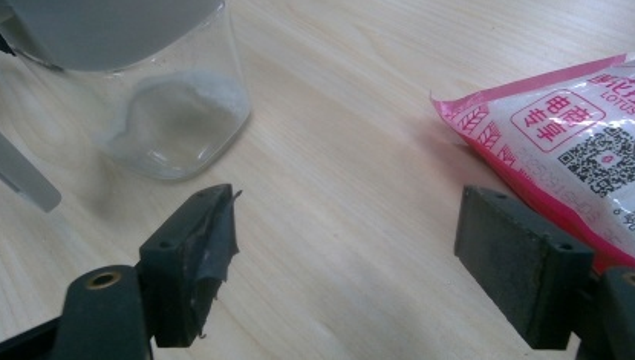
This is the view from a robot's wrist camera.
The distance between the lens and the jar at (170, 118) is 19.5 centimetres.
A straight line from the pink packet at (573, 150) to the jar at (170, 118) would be 19.8 centimetres long.
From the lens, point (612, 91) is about 13.4 centimetres away.
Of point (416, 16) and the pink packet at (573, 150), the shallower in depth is the pink packet at (573, 150).
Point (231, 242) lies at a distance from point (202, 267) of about 2.1 centimetres.
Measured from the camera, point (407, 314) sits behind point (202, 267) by 5.9 centimetres.
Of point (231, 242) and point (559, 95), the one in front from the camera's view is point (231, 242).
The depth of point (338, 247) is 14.8 centimetres.
